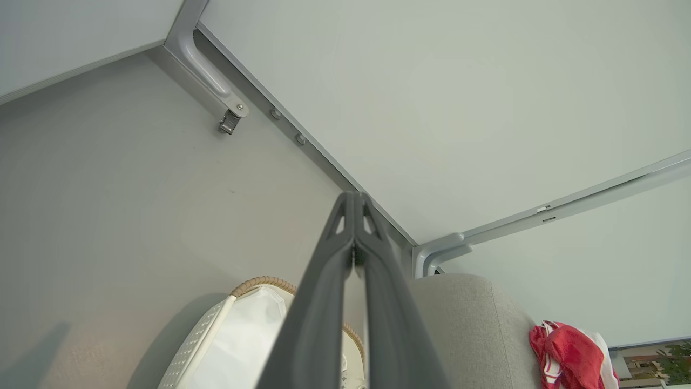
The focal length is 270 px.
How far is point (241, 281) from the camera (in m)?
0.468
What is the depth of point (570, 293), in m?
0.915
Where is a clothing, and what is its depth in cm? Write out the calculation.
Location: (567, 356)
Opposite edges: (535, 354), (609, 354)
Span in pixels = 609 - 535 = 74 px
Actual span ≈ 12.7 cm
Distance from the camera = focal length · actual span / span in pixels = 270 · 12.7 / 74 = 46.3 cm
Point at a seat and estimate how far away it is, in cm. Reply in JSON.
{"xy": [469, 324], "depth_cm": 52.2}
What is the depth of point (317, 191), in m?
0.720
